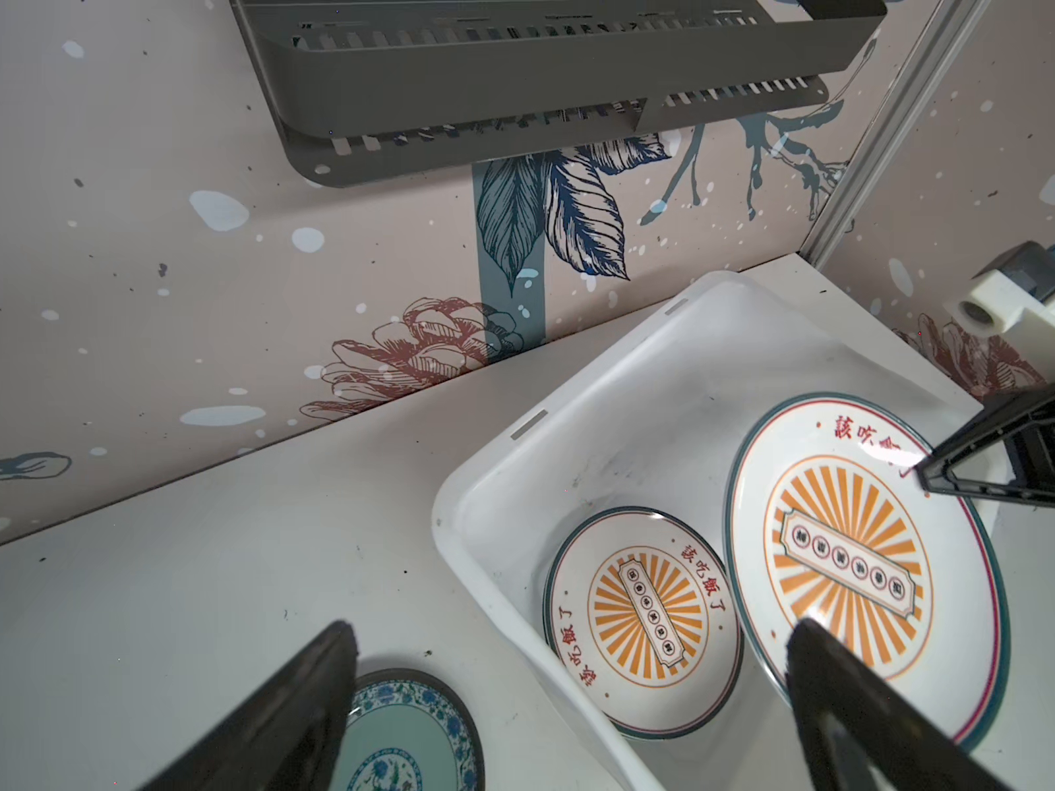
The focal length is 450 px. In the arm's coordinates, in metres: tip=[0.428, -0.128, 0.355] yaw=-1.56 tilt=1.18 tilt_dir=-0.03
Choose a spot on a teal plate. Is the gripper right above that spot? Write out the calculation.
Teal plate: at (412, 743)
Spot straight below the gripper: (523, 758)
Offset right in the picture ≈ -0.087 m
Offset up in the picture ≈ 0.008 m
Picture right, in the arm's axes = (cos(yaw), sin(yaw)) = (cos(-1.56), sin(-1.56)) = (0.011, -1.000)
Picture up, in the arm's axes = (-sin(yaw), cos(yaw)) = (1.000, 0.011)
Move = offset right × picture right + offset up × picture up = -0.087 × (0.011, -1.000) + 0.008 × (1.000, 0.011) = (0.007, 0.087) m
Goal = tip + move = (0.428, -0.128) + (0.007, 0.087) = (0.435, -0.041) m
Distance to move = √(0.007² + 0.087²) = 0.087 m
Lined up (within 0.02 m)? 0.087 ≥ 0.02, so no
